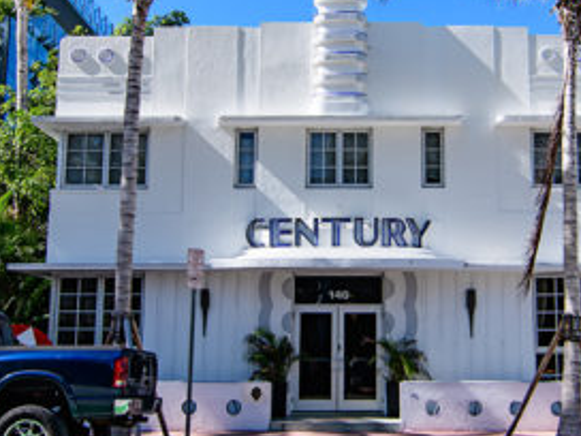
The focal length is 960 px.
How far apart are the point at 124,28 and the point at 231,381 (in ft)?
41.7

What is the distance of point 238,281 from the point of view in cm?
1792

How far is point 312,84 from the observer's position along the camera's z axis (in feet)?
60.3

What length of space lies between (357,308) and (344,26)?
532 cm

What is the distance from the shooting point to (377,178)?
18094 mm

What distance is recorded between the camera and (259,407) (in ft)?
53.6

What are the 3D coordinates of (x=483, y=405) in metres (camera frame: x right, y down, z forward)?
(3.27, 3.16, 16.35)

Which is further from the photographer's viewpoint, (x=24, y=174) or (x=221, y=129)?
(x=24, y=174)

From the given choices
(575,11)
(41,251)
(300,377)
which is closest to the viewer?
(575,11)

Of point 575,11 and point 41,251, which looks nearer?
point 575,11

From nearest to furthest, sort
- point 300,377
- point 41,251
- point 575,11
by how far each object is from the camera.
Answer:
1. point 575,11
2. point 300,377
3. point 41,251

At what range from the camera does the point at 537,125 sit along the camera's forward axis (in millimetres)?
17883

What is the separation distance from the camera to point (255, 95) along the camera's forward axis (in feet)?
61.0

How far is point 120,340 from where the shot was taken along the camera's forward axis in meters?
13.5

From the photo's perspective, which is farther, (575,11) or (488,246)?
(488,246)

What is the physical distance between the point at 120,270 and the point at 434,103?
24.6 ft

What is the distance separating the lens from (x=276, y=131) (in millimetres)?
18343

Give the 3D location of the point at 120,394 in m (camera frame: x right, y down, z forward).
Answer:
(-1.96, 2.03, 11.33)

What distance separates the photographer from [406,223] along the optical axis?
58.3ft

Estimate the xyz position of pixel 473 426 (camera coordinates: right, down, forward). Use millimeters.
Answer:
(3073, 3495, 16266)

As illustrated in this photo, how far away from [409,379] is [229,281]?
3724 mm

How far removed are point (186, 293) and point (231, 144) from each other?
9.63ft

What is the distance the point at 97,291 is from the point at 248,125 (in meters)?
4.26
